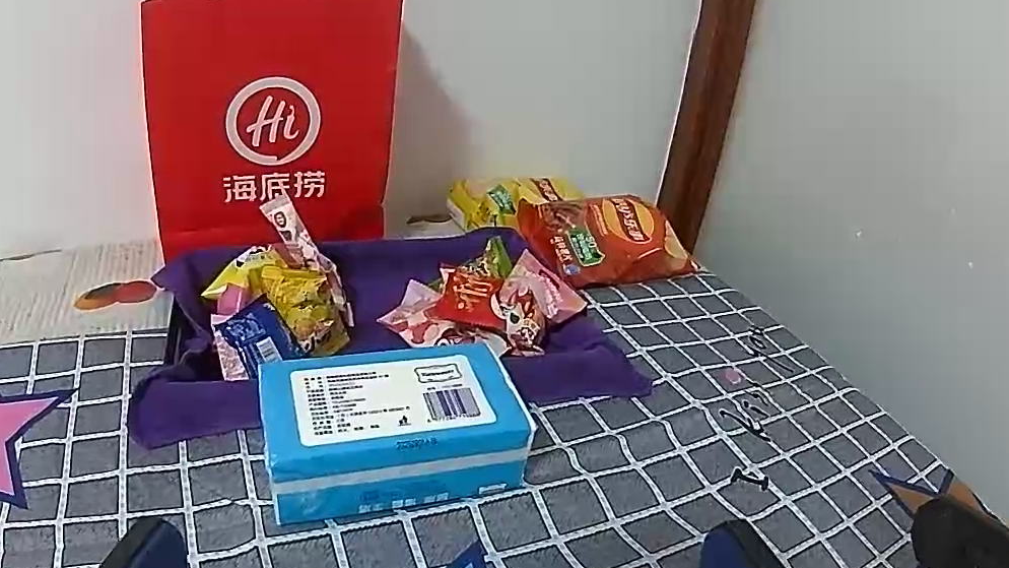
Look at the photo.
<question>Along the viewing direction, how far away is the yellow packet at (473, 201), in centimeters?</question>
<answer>That's 68.8 centimeters.</answer>
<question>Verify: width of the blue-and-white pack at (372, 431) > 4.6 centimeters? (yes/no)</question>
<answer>yes</answer>
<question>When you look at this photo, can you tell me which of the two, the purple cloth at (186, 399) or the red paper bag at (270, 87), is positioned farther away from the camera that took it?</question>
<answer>The red paper bag is more distant.</answer>
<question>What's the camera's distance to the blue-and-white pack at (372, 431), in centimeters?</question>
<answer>Close to 34.7 centimeters.</answer>
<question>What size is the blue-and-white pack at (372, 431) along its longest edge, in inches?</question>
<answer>Probably 6.1 inches.</answer>
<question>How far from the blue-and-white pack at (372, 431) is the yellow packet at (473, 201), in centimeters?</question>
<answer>It's about 40.7 centimeters.</answer>
